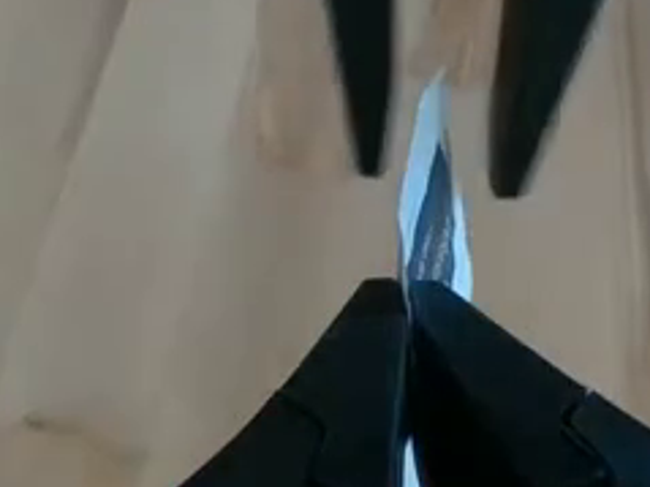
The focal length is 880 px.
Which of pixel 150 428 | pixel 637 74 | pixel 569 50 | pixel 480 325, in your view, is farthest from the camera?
pixel 637 74

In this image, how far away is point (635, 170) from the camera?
306 millimetres

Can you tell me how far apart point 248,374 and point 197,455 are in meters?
0.026

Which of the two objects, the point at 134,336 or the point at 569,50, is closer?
the point at 569,50

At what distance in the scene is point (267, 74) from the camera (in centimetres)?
29.4

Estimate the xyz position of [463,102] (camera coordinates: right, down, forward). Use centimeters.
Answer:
(4.8, -4.9, 30.5)

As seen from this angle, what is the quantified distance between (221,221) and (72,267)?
45 mm

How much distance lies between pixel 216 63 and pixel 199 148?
34mm

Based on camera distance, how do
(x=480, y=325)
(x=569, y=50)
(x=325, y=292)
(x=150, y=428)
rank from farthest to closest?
(x=325, y=292)
(x=150, y=428)
(x=569, y=50)
(x=480, y=325)

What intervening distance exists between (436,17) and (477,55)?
0.83 inches

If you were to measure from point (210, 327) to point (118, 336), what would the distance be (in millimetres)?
25

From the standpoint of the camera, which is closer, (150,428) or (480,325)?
(480,325)

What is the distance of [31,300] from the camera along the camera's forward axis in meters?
0.244

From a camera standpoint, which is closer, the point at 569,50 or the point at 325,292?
the point at 569,50

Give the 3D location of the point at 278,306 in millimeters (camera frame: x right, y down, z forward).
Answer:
(-13, 18, 258)

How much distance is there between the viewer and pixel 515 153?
13.1 cm

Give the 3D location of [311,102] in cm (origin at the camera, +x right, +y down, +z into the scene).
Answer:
(-0.4, -4.7, 29.2)

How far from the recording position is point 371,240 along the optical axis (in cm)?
27.4

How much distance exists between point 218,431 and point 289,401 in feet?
0.556

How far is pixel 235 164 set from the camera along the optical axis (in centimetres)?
27.6

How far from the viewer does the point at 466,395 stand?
0.077m

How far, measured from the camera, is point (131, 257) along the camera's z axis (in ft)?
0.838

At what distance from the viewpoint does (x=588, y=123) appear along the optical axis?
31.2cm
